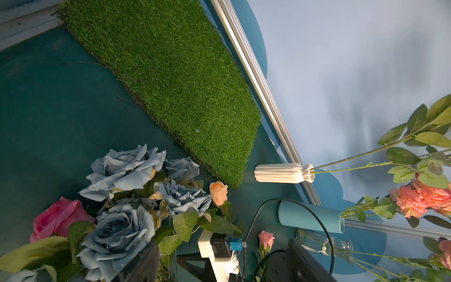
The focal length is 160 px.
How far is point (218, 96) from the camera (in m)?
0.428
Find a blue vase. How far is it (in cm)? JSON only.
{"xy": [295, 216], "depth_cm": 59.3}
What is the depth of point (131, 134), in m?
0.285
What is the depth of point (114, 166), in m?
0.190
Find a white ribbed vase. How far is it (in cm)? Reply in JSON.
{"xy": [293, 172], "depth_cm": 45.3}
